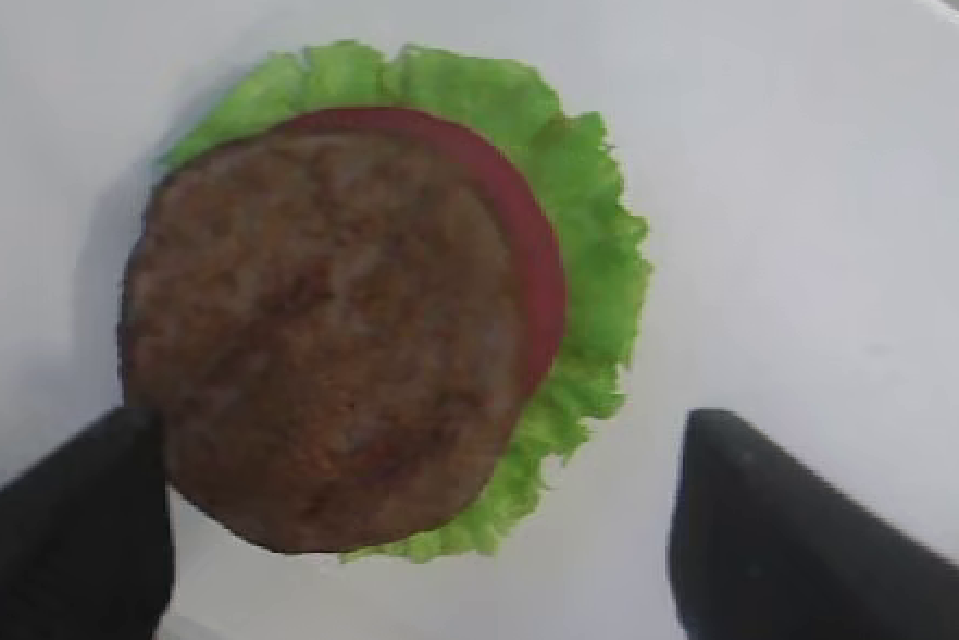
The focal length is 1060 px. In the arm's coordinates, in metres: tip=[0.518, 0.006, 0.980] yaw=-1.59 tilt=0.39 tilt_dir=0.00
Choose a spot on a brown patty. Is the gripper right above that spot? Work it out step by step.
Brown patty: at (325, 323)
Spot straight below the gripper: (426, 396)
Offset right in the image ≈ -0.021 m
Offset up in the image ≈ 0.016 m
Image right, in the arm's axes = (cos(yaw), sin(yaw)) = (cos(-1.59), sin(-1.59)) = (-0.019, -1.000)
Image up, in the arm's axes = (-sin(yaw), cos(yaw)) = (1.000, -0.019)
Move = offset right × image right + offset up × image up = -0.021 × (-0.019, -1.000) + 0.016 × (1.000, -0.019) = (0.016, 0.021) m
Target = tip + move = (0.518, 0.006) + (0.016, 0.021) = (0.534, 0.027) m
Length of the move = √(0.016² + 0.021²) = 0.026 m
Lined up (within 0.02 m)? 0.026 ≥ 0.02, so no
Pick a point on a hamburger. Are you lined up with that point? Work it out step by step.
Hamburger: at (388, 271)
Spot straight below the gripper: (426, 396)
Offset right in the image ≈ -0.009 m
Offset up in the image ≈ 0.027 m
Image right, in the arm's axes = (cos(yaw), sin(yaw)) = (cos(-1.59), sin(-1.59)) = (-0.019, -1.000)
Image up, in the arm's axes = (-sin(yaw), cos(yaw)) = (1.000, -0.019)
Move = offset right × image right + offset up × image up = -0.009 × (-0.019, -1.000) + 0.027 × (1.000, -0.019) = (0.027, 0.008) m
Target = tip + move = (0.518, 0.006) + (0.027, 0.008) = (0.545, 0.014) m
Length of the move = √(0.027² + 0.008²) = 0.028 m
Lined up (within 0.02 m)? 0.028 ≥ 0.02, so no
